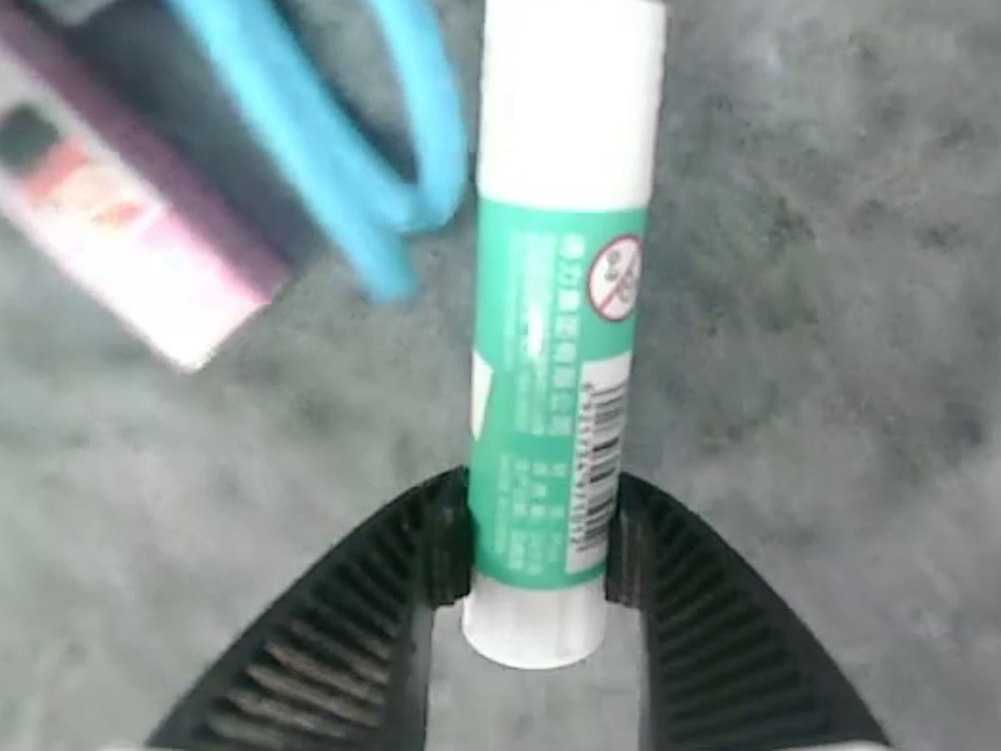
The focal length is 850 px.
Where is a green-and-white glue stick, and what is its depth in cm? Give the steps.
Location: (557, 291)
Endpoints: (473, 323), (632, 331)
Size in pixels = sqrt((632 - 473)^2 + (331 - 323)^2) = 159 px
Physical size ≈ 2.1 cm
Distance = focal length * physical size / size in pixels = 850 * 2.1 / 159 = 11.2 cm
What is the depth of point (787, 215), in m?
0.130
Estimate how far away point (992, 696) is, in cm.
15.6
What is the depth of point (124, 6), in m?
0.123
